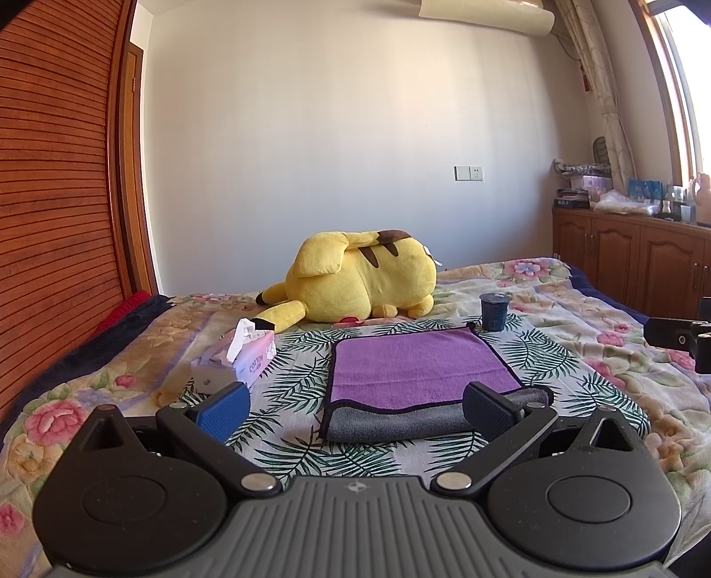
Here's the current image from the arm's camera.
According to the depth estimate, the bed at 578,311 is 72.8 centimeters from the camera.
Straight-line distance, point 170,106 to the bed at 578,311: 219.6 centimeters.
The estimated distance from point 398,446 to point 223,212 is 170.6 centimeters.
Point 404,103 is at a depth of 155.3 centimeters.
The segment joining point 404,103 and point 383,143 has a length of 27.3 centimeters.
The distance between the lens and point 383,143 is 162.3 centimeters.
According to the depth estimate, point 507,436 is 7.6 centimeters from the camera.
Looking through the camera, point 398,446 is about 34.8 centimeters away.
